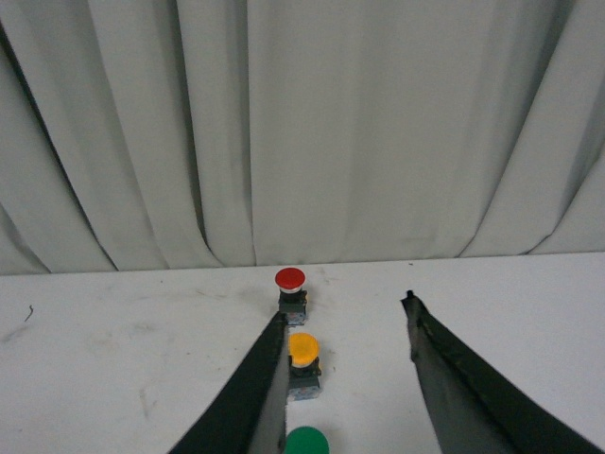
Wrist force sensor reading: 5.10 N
**Question:** Distance of the surface at [360, 413] relative to the surface at [410, 183]? (Unit: centimeters) Return JSON.
**Answer:** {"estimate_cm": 29.5}

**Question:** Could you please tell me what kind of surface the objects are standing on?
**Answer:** A white, slightly marked tabletop

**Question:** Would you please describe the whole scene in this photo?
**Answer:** Three small objects with round, coloured tops stand in a rough line on a white surface: a red one farthest away, an orange-yellow one in the middle and a green one nearest, partly cut off by the bottom edge. Two dark gripper fingers reach in from the bottom of the view, and a pale grey curtain hangs behind the surface.

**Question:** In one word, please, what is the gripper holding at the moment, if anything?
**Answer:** Nothing

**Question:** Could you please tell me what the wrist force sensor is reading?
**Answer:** The wrist force sensor is reading 5.10 N.

**Question:** Of the yellow button at [302, 363] and the surface at [475, 265], which one is farther from the camera? Return JSON.
**Answer:** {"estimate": "surface at [475, 265]"}

**Question:** is the surface at [382, 422] more distant from the lens than the surface at [410, 183]
Return JSON.
**Answer:** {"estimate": false}

**Question:** Does the surface at [509, 406] lie beyond 10 cm of the camera? Return JSON.
**Answer:** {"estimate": false}

